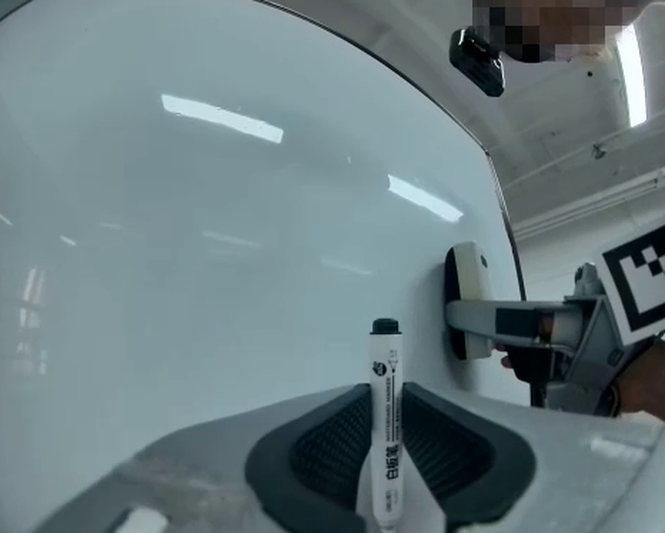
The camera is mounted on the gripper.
What's the camera depth reading for pixel 239,137? -> ~17.1 cm.
I'd like the distance from the camera to pixel 500,309. -> ~13.5 cm.
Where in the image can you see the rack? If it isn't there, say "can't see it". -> can't see it
How far is the marker from where the picture was taken? If it isn't there, say "can't see it". -> ~9.0 cm.
